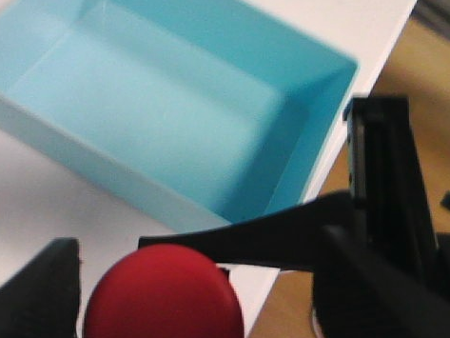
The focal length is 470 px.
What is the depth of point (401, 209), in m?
0.15
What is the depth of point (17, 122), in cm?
41.9
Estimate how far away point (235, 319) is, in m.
0.10
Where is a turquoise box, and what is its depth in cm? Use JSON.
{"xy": [165, 89], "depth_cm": 52.2}
